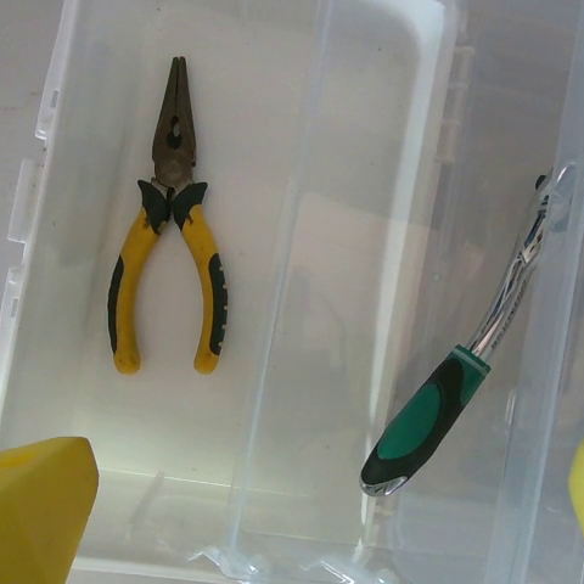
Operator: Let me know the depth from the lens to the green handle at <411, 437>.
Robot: 17.1 cm.
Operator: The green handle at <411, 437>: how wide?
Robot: 1.8 cm.
